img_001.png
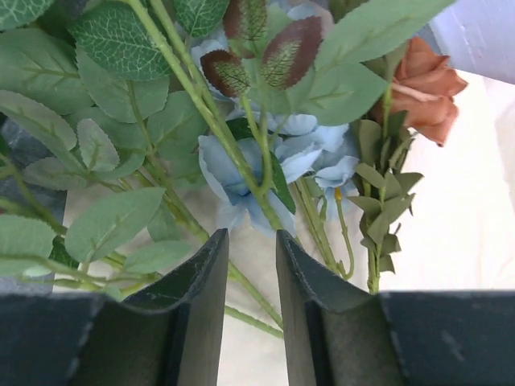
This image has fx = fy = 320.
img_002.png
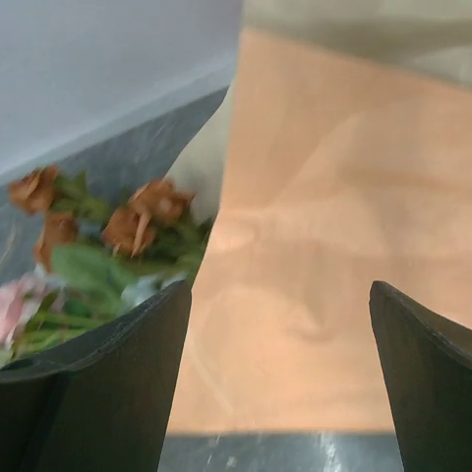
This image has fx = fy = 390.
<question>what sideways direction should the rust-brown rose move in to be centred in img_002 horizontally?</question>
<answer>Right.</answer>
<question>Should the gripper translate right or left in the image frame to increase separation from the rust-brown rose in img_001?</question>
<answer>Left.</answer>
